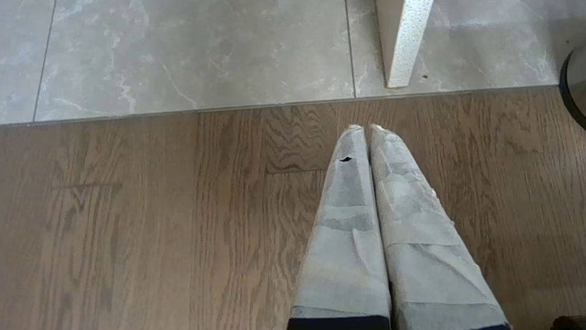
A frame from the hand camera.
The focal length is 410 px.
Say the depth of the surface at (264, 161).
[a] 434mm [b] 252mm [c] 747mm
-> [c]
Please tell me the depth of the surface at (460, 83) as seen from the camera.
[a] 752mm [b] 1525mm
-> [a]
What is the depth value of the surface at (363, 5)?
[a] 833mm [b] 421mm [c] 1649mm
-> [a]
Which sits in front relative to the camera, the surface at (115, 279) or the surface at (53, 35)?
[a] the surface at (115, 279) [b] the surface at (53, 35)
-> [a]
